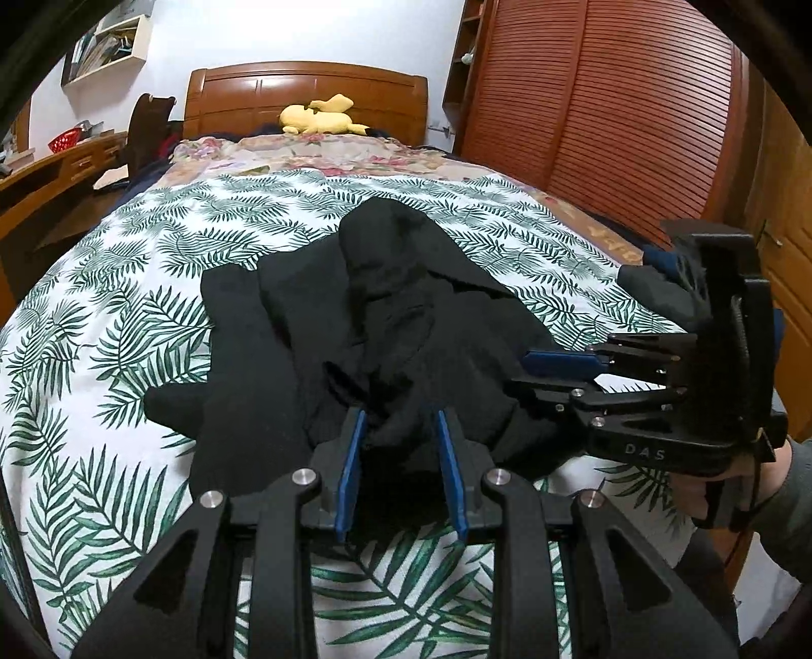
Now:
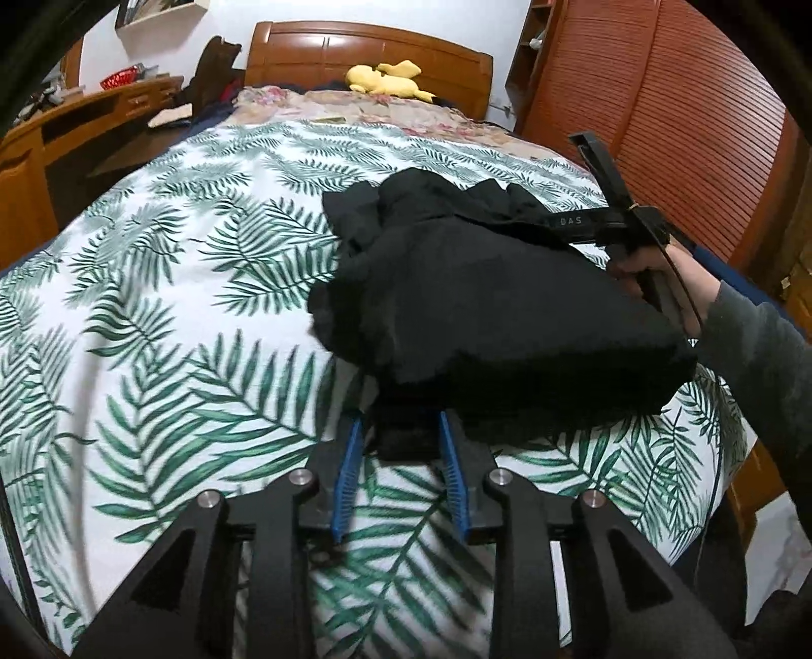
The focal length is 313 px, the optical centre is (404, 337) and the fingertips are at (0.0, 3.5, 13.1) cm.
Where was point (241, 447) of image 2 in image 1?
[100, 551]
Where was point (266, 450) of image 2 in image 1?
[112, 556]
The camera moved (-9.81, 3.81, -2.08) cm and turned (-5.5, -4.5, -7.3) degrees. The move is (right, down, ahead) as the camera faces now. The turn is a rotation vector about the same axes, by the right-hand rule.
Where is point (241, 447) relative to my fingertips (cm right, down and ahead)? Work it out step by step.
In image 1: (100, 551)
Lens distortion: too large to triangulate
Depth by eye: about 11.3 cm
Right of the camera: about -6.8 cm
Down from the camera: about 4.6 cm
Offset = (right, down, depth) - fingertips = (-6.8, 4.6, 11.3) - (0.0, 3.5, 13.1) = (-6.8, 1.1, -1.8) cm
Is that point where the fingertips would close? no
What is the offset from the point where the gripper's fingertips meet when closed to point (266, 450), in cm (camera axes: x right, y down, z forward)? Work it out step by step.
In image 1: (112, 556)
Lens distortion: too large to triangulate
Depth by eye: about 11.5 cm
Right of the camera: about -5.7 cm
Down from the camera: about 4.7 cm
Offset = (right, down, depth) - fingertips = (-5.7, 4.7, 11.5) - (0.0, 3.5, 13.1) = (-5.7, 1.2, -1.6) cm
Is that point where the fingertips would close? no
